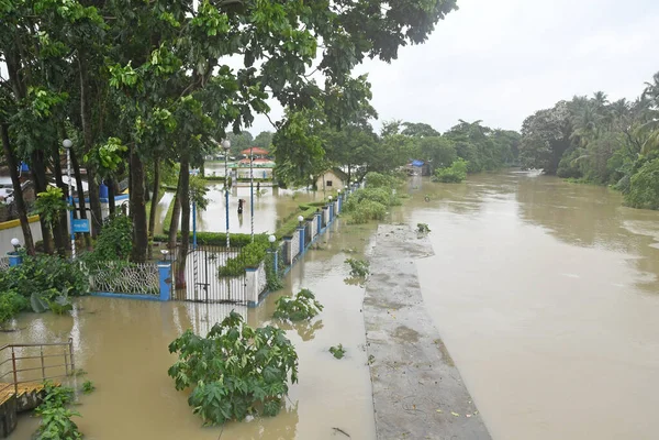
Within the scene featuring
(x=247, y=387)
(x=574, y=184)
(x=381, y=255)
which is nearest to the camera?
(x=247, y=387)

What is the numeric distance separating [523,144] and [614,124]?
676 inches

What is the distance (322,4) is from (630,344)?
8.81 m

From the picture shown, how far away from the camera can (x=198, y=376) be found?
6.59 metres

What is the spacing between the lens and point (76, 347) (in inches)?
341

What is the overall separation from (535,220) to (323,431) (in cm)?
2250

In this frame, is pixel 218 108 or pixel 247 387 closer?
pixel 247 387

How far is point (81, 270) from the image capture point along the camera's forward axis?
11297 mm

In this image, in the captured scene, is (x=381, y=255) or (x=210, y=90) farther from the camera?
(x=381, y=255)

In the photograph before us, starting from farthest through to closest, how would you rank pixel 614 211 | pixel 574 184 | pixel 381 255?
pixel 574 184
pixel 614 211
pixel 381 255

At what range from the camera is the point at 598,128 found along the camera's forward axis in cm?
5784

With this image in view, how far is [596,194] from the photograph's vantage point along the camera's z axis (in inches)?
1661

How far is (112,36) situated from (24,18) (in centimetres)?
167

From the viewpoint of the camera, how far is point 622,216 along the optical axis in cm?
2838

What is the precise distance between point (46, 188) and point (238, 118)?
5894 mm

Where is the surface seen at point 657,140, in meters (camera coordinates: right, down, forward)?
(21.48, -5.22, 32.03)

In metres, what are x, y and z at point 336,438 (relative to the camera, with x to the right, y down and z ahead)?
(0.09, 2.75, 6.16)

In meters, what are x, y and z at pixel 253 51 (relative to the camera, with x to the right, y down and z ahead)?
(-1.38, -3.05, 8.85)

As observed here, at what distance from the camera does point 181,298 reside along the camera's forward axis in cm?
1120

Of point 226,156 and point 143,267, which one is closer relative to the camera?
point 143,267

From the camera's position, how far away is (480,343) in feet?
30.3

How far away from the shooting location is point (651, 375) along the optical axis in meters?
8.13

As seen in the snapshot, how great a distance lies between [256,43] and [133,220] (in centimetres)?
574
